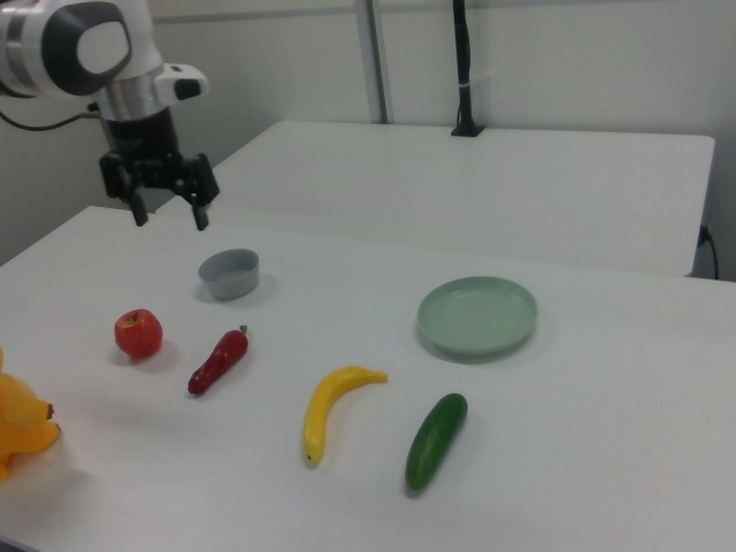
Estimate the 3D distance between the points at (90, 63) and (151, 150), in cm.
15.8
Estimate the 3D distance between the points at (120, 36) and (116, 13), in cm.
2.5
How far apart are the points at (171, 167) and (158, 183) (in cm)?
3.6
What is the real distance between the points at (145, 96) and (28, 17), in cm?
15.2
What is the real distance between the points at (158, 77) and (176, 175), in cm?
12.7
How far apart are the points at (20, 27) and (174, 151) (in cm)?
23.0
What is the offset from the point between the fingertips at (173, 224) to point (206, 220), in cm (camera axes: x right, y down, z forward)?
5.1, -0.4, -2.6
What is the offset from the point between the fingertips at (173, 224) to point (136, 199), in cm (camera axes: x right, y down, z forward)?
-4.7, -3.3, -1.0
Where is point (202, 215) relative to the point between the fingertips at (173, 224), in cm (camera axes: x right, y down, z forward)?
4.8, -1.0, -3.2
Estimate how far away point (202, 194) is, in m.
0.890
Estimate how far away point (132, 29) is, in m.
0.768
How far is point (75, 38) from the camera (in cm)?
68.5
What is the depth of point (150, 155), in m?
0.851
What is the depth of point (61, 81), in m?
0.695
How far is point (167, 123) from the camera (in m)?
0.853
